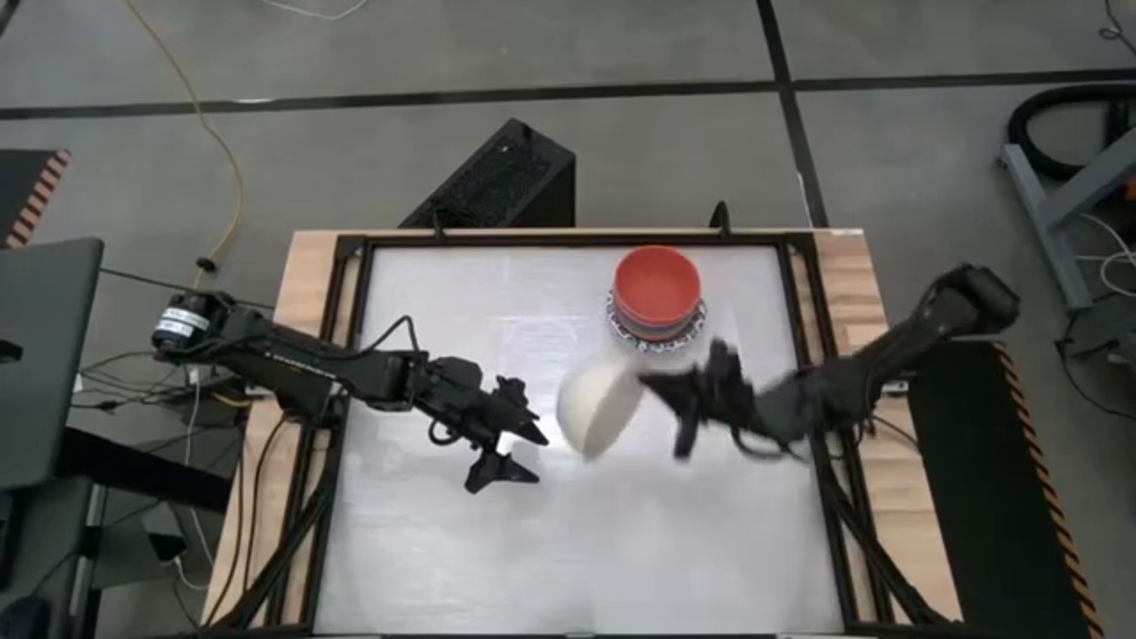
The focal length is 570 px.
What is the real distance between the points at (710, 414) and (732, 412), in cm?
2.9
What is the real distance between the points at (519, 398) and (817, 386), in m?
0.38
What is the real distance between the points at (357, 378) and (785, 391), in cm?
52.1
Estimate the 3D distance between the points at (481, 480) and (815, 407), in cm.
41.8
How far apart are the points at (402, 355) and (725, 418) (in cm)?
43.3
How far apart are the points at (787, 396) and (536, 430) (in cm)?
38.0
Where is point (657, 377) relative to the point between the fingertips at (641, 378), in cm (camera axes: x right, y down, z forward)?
2.0, -0.3, -0.9
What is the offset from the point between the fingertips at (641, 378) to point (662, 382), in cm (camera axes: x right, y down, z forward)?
2.7, 0.4, -0.9
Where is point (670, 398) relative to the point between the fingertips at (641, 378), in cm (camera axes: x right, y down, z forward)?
3.5, 2.4, -1.9
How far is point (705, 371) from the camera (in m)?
0.75
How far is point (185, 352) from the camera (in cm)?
66.8
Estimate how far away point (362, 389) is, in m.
0.72
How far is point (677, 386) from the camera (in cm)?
75.5
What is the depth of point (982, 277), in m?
0.72
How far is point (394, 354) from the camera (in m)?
0.77
